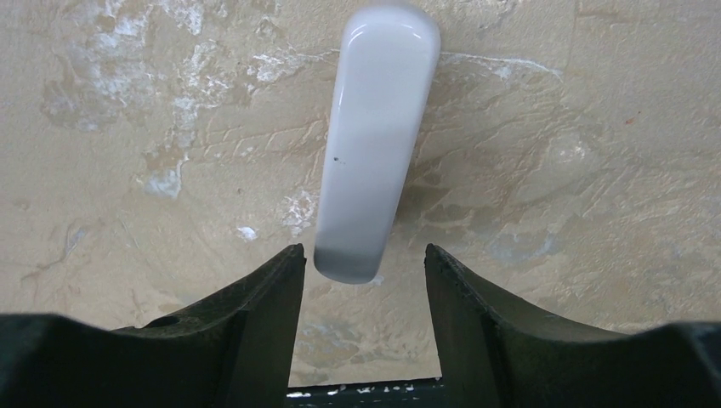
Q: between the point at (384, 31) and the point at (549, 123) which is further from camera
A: point at (549, 123)
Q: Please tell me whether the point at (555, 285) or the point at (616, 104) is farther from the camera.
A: point at (555, 285)
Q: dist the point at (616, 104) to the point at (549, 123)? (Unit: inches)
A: 1.0
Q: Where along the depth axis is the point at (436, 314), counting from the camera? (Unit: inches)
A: 5.1
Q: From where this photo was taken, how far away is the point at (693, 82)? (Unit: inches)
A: 5.6
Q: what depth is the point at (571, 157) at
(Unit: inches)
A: 6.3
